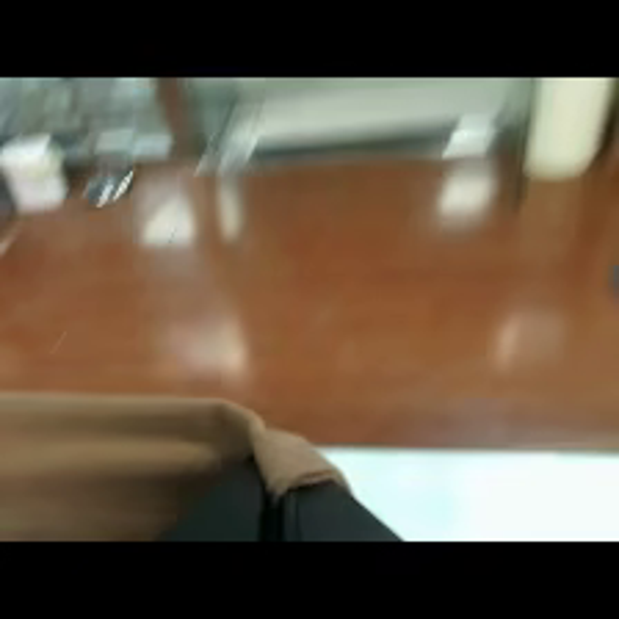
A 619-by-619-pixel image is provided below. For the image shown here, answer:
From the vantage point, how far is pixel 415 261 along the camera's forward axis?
1.071 meters

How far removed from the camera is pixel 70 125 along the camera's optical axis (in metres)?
1.482

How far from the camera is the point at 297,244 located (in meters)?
1.160

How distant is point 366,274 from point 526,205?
33.5 centimetres

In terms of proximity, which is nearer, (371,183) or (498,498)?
(498,498)

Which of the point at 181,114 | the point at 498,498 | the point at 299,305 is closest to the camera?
the point at 498,498

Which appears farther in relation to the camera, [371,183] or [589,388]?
[371,183]

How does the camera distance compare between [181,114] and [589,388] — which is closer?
[589,388]

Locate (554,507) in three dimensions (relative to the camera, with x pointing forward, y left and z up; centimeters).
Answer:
(73.8, -33.2, -19.0)

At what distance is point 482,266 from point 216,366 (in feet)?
1.516

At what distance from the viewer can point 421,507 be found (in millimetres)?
760

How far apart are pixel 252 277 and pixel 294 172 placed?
1.177ft

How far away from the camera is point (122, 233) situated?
1280 mm

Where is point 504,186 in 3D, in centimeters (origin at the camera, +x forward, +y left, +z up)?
(119.4, -44.3, 29.7)

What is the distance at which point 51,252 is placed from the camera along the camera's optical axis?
126.8cm

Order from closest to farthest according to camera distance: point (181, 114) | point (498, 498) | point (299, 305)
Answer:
point (498, 498) → point (299, 305) → point (181, 114)

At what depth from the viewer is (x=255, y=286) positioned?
1089 mm

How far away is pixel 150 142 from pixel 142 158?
1.73 inches

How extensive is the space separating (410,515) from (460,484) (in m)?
0.075

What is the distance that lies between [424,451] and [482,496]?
0.292 ft

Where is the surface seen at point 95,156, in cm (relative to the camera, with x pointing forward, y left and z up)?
(152.5, 41.7, 45.2)

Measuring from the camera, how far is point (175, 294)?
110.9 centimetres

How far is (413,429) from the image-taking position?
83.3 centimetres
